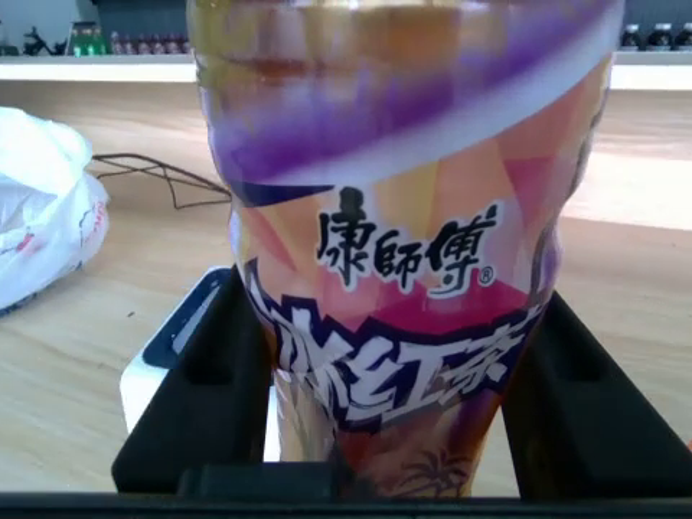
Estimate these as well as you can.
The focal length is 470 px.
Of the surface at (147, 192) and the surface at (614, 464), the one sitting further away is the surface at (147, 192).
Relative to the camera, the bottle at (404, 245) sits at a depth of 7 centimetres.
The z-distance from the camera to the surface at (358, 382) is 8 centimetres.
The camera is separated from the surface at (327, 191) by 6 centimetres.
Relative to the camera, the surface at (16, 296) sits at a depth of 41 centimetres.
Seen from the camera, the surface at (251, 209) lies at a depth of 7 centimetres.
